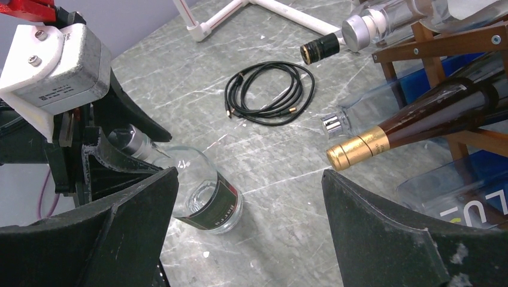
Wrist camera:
Question: Suppose a sheet of paper hides the photo's right half. Would most of the dark wine bottle at (464, 104) be hidden?
Answer: Yes

Question: From the camera's view, which side of the gripper, left or right, is the same side the dark wine bottle at (464, 104) is on?
Answer: Right

Question: To move the rack at (431, 46) away from the middle of the image, do I slide it left or right?
Answer: Right

